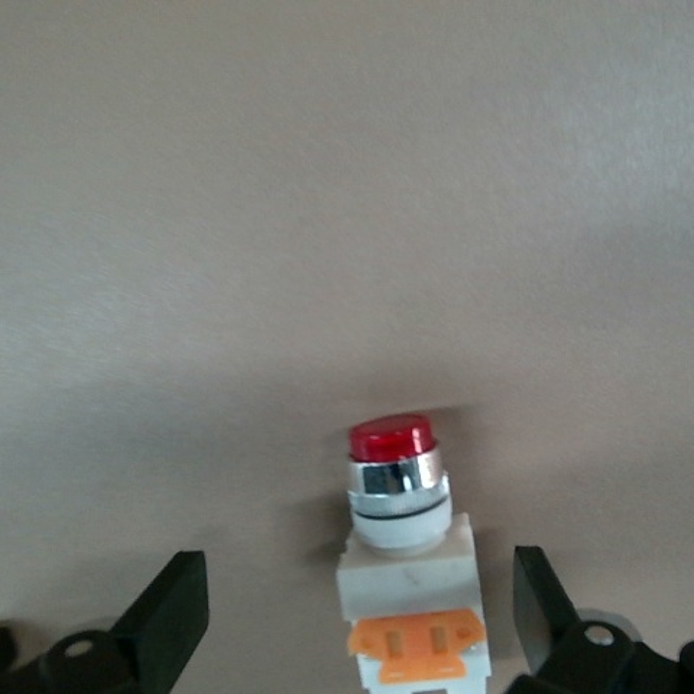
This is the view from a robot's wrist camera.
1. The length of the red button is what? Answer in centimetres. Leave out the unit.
2.4
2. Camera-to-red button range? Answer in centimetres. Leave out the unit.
16.0
